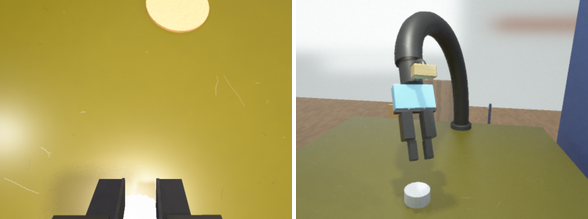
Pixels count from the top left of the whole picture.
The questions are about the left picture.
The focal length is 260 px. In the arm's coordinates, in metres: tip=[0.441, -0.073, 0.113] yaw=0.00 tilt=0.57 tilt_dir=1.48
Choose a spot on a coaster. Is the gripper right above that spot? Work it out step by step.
Coaster: pixel (177, 6)
Going straight down, the gripper lands at: (136, 195)
Error right in the image ≈ 0.049 m
Error up in the image ≈ 0.240 m
Image right, in the arm's axes = (cos(yaw), sin(yaw)) = (cos(0.00), sin(0.00)) = (1.000, 0.000)
Image up, in the arm's axes = (-sin(yaw), cos(yaw)) = (0.000, 1.000)
Move = error right * image right + error up * image up = 0.049 * (1.000, 0.000) + 0.240 * (0.000, 1.000) = (0.049, 0.240) m
Target = tip + move = (0.441, -0.073) + (0.049, 0.240) = (0.490, 0.167) m
Length of the move = sqrt(0.049^2 + 0.240^2) = 0.245 m
Lined up (within 0.02 m)? 0.245 >= 0.02, so no
